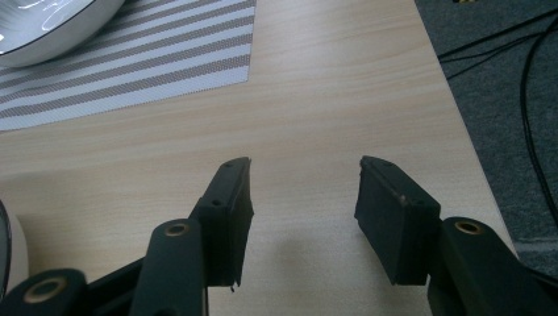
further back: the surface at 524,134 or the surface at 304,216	The surface at 524,134.
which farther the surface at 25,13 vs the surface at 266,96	The surface at 25,13.
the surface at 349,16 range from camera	18.8 cm.
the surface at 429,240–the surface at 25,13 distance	45.1 cm.
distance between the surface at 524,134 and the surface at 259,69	100.0 cm.
